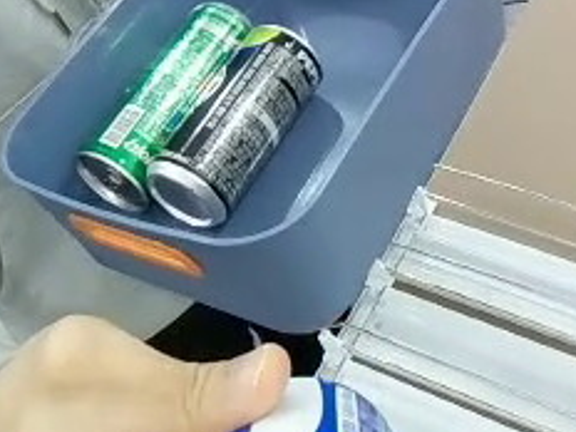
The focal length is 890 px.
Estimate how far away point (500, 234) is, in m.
0.721
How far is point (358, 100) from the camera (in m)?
0.522
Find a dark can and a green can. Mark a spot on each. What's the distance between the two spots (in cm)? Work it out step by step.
Dark can: pixel (234, 130), depth ≈ 47.9 cm
Green can: pixel (112, 167), depth ≈ 47.9 cm
Gap across the image ≈ 7.0 cm
Depth gap = 47.9 - 47.9 = 0.0 cm
Straight-line distance = √(gap across the image² + depth gap²) = √(7.0² + 0.0²) = 7.0 cm
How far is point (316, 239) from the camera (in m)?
0.413
